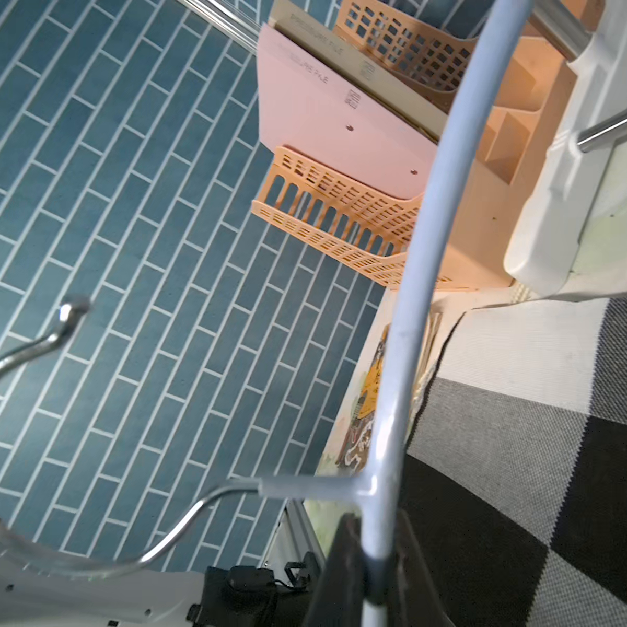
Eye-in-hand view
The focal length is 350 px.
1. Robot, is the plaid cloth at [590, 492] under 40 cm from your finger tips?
Yes.
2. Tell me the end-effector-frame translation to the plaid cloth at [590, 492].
11.9 cm right, 7.0 cm down and 6.9 cm forward.
